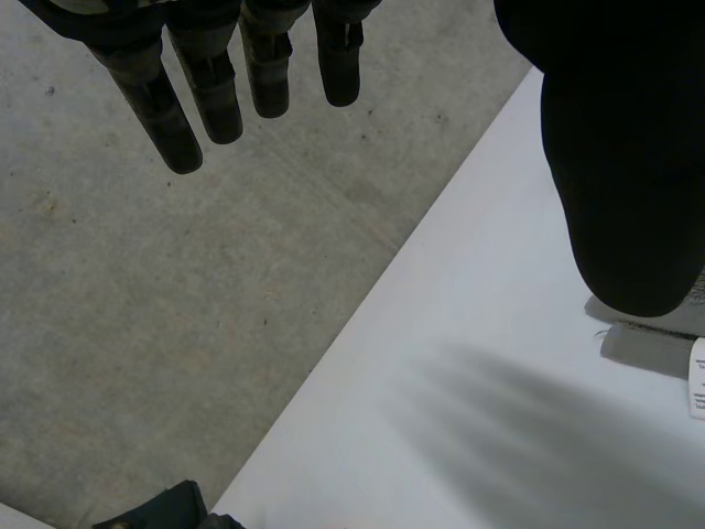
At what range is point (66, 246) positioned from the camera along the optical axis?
1.772 feet

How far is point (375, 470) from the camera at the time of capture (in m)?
0.373

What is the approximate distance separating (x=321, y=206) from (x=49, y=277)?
364 mm

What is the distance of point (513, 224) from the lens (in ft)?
1.464

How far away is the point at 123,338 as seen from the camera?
566 millimetres

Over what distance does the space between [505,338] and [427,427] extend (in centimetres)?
9.7

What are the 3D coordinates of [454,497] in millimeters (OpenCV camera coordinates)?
(68, 154, 289)

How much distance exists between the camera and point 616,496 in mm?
213

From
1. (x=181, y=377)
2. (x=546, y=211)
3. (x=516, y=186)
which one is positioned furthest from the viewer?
(x=181, y=377)

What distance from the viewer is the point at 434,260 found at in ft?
1.799

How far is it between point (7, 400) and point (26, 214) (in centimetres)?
23.1

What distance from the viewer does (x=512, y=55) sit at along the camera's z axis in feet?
2.410

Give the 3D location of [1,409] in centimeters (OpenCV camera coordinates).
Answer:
(-43.3, 17.4, 52.7)

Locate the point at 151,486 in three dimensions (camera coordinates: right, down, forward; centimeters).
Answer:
(-27.5, 29.8, 58.4)

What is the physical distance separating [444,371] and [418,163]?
39.7 centimetres

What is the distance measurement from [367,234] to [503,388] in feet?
1.264

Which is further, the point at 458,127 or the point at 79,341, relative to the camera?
the point at 458,127

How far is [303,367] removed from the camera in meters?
0.642

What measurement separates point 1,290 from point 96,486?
0.914 feet

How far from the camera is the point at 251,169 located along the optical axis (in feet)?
1.992

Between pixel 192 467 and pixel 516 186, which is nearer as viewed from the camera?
pixel 516 186

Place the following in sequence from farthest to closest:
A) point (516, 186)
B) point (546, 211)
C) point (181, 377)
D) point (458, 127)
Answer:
point (458, 127) → point (181, 377) → point (516, 186) → point (546, 211)

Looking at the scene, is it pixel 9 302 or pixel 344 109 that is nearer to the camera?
pixel 9 302
